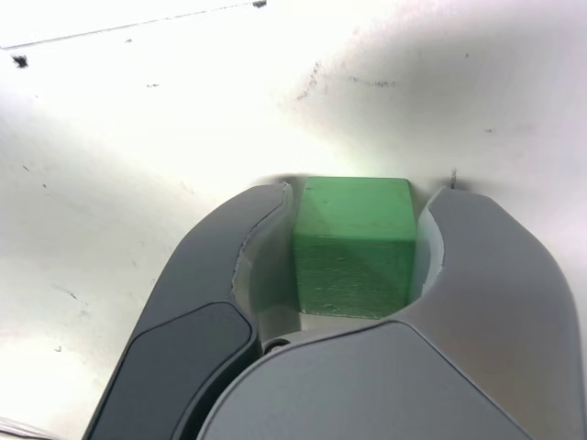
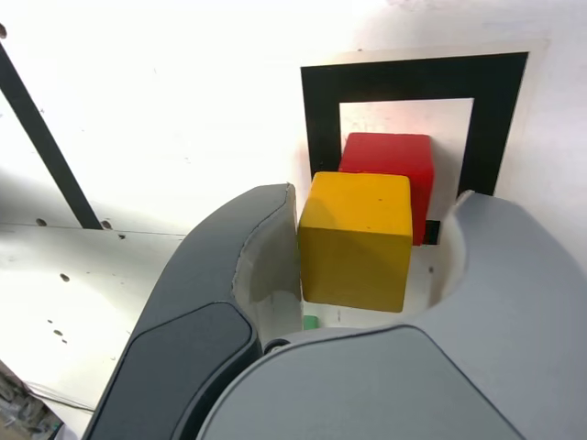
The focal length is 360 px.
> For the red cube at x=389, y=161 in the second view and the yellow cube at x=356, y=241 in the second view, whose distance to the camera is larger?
It would be the red cube.
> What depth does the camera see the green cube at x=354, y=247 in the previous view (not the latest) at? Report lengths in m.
I'd estimate 0.113 meters.
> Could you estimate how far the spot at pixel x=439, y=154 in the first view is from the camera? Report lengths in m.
That's 0.132 meters.
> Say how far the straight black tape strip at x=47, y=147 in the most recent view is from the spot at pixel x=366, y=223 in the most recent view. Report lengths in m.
I'd say 0.230 meters.
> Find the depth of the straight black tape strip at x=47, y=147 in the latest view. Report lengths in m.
It's roughly 0.239 meters from the lens.
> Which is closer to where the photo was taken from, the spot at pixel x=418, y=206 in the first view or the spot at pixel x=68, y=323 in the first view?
I'd say the spot at pixel x=418, y=206 in the first view.
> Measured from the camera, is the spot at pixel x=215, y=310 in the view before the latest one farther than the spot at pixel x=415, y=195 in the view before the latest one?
no
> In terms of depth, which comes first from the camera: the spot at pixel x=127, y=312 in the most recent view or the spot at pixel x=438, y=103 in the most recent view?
The spot at pixel x=438, y=103 in the most recent view is the nearer one.
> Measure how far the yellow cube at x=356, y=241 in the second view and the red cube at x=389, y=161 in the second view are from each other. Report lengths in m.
~0.059 meters
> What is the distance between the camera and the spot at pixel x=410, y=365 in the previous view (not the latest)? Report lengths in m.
It's 0.055 meters away.
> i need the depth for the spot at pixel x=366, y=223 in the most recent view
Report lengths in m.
It's about 0.116 meters away.
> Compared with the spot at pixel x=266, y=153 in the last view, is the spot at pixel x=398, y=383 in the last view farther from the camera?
no
